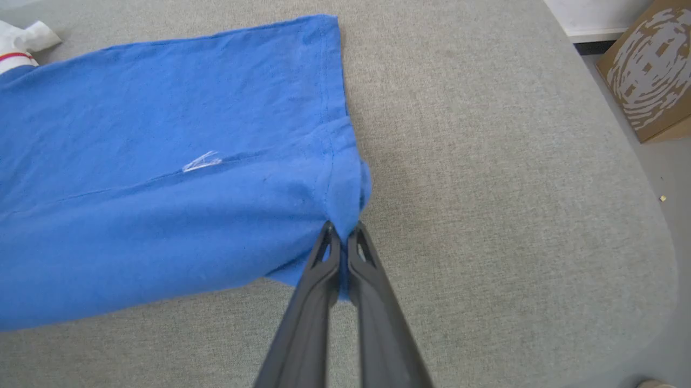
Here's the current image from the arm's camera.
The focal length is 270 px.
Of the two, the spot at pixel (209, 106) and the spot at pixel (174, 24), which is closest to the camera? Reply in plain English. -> the spot at pixel (209, 106)
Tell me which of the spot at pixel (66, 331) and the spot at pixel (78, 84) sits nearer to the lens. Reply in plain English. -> The spot at pixel (66, 331) is closer.
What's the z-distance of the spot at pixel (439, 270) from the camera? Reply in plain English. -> Its depth is about 17.3 centimeters.
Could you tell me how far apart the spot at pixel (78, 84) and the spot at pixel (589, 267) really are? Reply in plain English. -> The distance is about 43.1 centimeters.
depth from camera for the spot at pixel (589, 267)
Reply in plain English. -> 17.0 centimeters from the camera.
